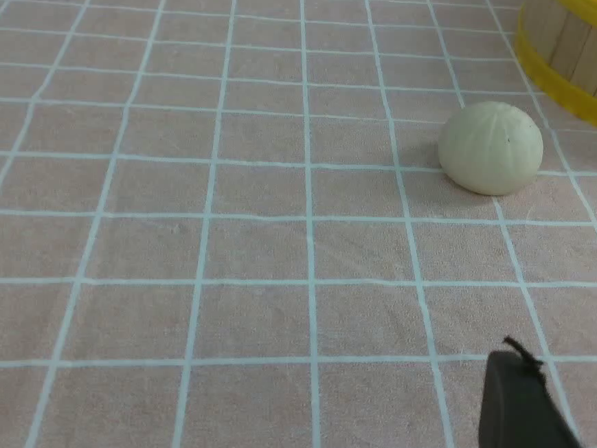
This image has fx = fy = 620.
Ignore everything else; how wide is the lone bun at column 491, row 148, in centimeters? roughly 5.1 centimeters
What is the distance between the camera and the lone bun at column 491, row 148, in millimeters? Around 300 millimeters.
